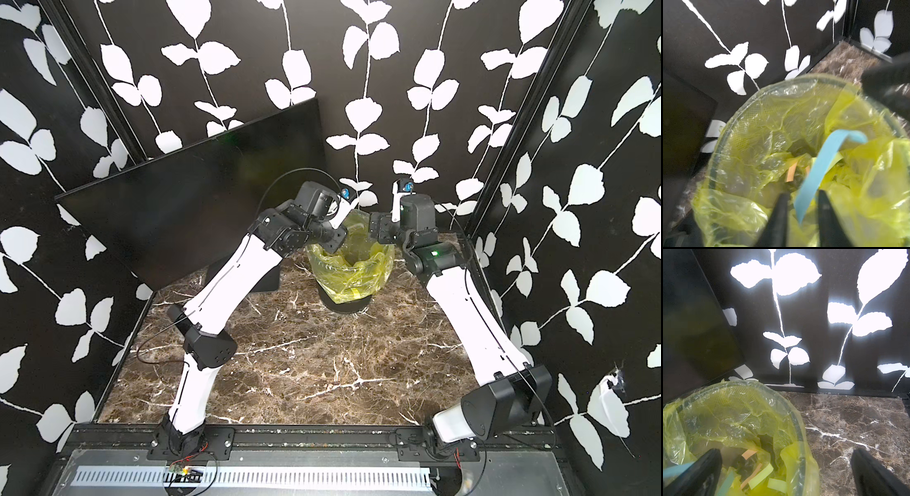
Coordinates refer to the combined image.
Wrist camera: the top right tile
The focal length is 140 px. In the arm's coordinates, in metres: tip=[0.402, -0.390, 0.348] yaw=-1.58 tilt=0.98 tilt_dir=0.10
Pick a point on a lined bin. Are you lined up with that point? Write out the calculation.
Lined bin: pixel (759, 128)
Spot straight below the gripper: (799, 198)
Offset right in the picture ≈ -0.085 m
Offset up in the picture ≈ 0.102 m
Picture right, in the arm's axes = (cos(yaw), sin(yaw)) = (cos(-1.58), sin(-1.58)) = (-0.009, -1.000)
Picture up, in the arm's axes = (-sin(yaw), cos(yaw)) = (1.000, -0.009)
Move = offset right × picture right + offset up × picture up = -0.085 × (-0.009, -1.000) + 0.102 × (1.000, -0.009) = (0.103, 0.084) m
Target = tip + move = (0.402, -0.390) + (0.103, 0.084) = (0.505, -0.306) m
Distance to move = √(0.103² + 0.084²) = 0.133 m
Lined up (within 0.02 m)? 0.133 ≥ 0.02, so no
